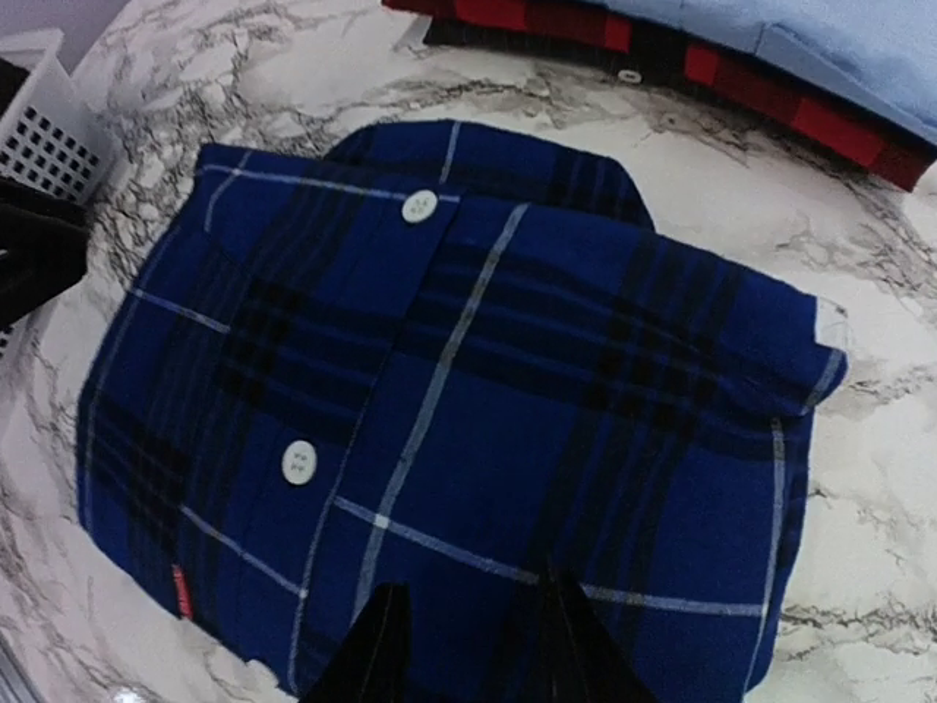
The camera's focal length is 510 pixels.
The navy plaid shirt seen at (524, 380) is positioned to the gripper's right.
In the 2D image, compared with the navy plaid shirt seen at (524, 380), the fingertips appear lower.
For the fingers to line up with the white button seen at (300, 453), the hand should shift 1.9 in left.
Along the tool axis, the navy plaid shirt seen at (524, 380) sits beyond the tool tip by 2.5 in.
